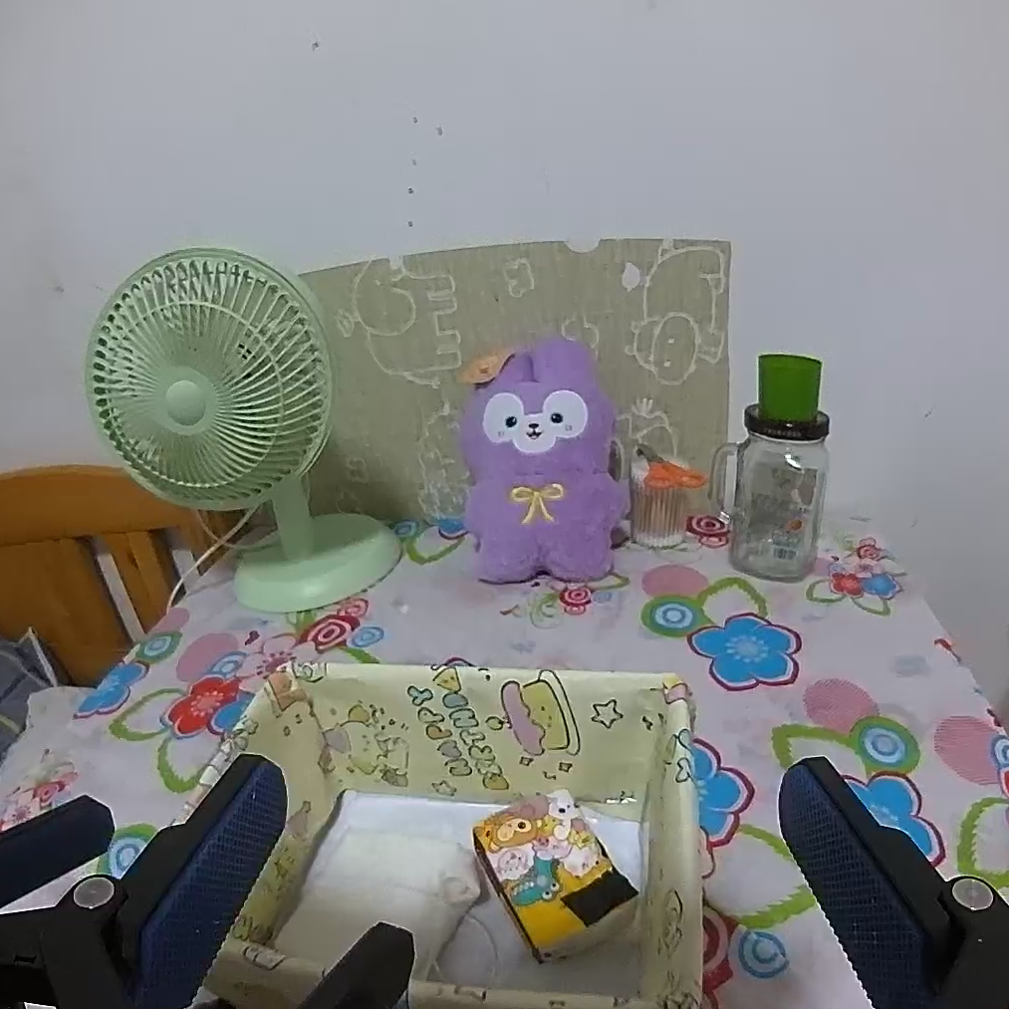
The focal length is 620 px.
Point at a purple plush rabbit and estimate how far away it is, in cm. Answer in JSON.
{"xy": [540, 475], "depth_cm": 50.3}
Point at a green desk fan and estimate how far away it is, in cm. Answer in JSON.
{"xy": [207, 384], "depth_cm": 37.6}
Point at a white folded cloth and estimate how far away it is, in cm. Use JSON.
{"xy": [385, 879], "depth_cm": 25.1}
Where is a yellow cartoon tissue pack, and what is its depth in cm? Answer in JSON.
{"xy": [552, 873], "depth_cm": 24.8}
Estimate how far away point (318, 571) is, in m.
0.541
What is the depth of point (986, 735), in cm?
31.6
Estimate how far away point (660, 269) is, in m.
0.512
